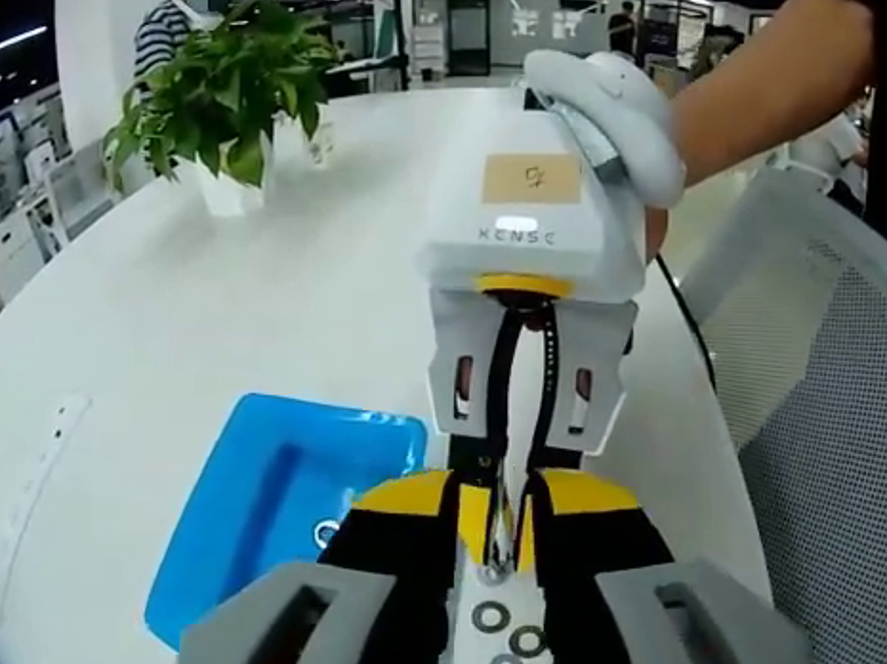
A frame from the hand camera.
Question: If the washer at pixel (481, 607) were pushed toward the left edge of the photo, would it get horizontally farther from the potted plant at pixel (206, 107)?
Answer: no

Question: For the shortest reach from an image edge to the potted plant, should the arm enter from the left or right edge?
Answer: left

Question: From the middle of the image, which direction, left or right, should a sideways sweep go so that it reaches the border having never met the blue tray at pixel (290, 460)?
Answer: right

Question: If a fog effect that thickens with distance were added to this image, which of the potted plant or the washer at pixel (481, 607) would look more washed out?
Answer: the potted plant

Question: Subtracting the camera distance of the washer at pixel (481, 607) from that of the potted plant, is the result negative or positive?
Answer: positive

